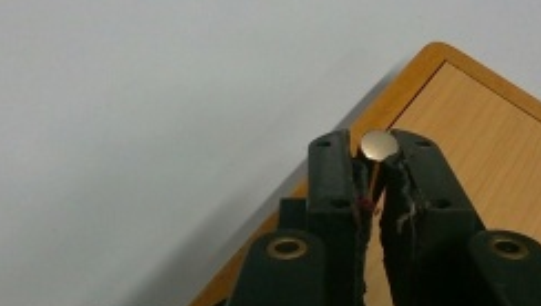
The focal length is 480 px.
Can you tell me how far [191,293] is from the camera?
132mm

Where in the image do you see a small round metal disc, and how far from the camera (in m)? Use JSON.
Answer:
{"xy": [380, 145], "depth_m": 0.093}

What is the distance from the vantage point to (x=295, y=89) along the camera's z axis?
6.82 inches

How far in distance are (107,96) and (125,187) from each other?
0.113ft

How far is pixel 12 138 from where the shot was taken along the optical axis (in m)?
0.151

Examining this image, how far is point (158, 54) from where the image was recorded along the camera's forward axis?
175 mm

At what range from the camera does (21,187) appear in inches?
5.64

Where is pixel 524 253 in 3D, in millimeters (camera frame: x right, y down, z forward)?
(36, 14, 64)

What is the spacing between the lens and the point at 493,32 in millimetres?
205

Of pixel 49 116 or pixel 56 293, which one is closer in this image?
pixel 56 293

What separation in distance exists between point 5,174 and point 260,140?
0.244ft

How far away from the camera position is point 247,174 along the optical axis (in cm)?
15.3

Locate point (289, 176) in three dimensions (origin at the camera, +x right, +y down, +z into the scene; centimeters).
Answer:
(0.6, 0.7, 15.4)

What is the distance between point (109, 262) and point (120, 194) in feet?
0.068

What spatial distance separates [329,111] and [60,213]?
90 millimetres

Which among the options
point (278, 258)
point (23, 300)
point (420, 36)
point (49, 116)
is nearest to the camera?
point (278, 258)

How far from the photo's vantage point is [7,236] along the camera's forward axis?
13.5cm

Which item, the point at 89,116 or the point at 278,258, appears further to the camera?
the point at 89,116
